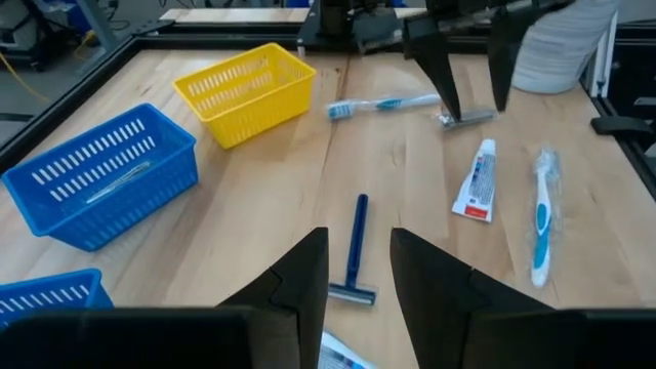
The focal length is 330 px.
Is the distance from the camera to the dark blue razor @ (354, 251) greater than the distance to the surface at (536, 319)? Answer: yes
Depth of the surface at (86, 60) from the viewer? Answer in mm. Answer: roughly 2457 mm
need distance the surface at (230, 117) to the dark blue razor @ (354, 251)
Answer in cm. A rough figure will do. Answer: roughly 21 cm
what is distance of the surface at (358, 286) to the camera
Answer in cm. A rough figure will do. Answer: roughly 28 cm
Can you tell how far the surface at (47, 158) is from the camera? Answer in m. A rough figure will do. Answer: roughly 0.34 m
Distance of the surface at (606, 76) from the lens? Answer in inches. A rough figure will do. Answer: roughly 17 in
